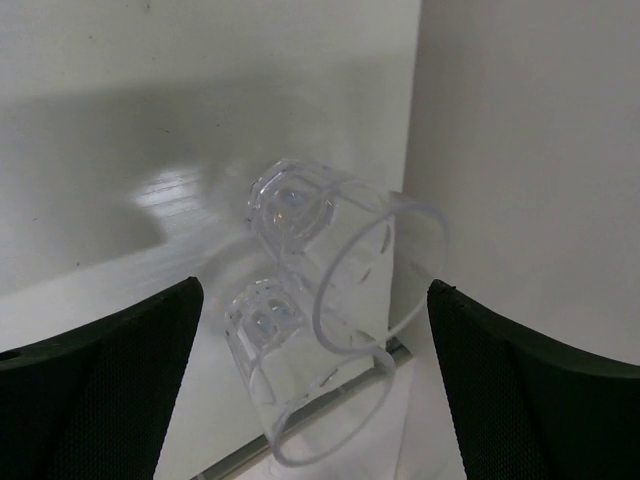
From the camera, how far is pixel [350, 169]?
7.9 in
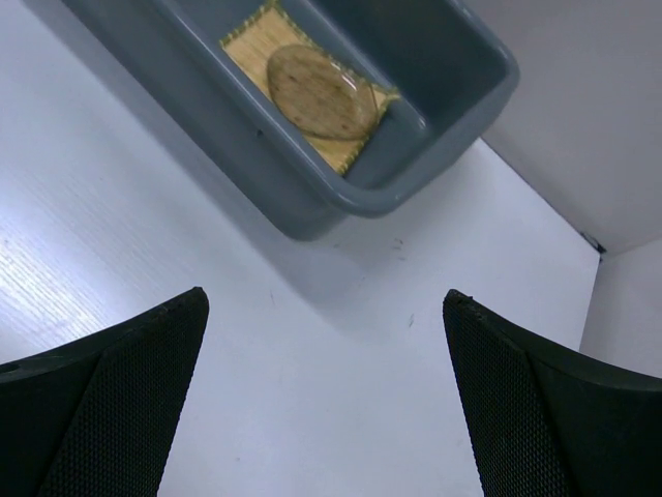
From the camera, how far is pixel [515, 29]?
22.2 in
